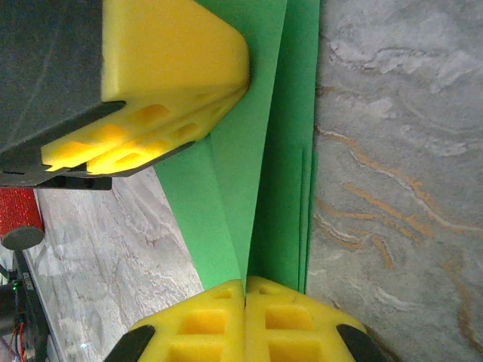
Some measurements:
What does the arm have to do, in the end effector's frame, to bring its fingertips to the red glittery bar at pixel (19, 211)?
Left by 25.0 centimetres, then down by 9.8 centimetres, then forward by 21.2 centimetres.
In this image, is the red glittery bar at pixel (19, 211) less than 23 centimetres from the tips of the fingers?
No.
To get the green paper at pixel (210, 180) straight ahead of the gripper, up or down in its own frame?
Up.
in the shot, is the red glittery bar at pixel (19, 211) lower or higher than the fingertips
Higher.
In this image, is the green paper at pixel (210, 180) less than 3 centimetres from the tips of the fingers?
No.
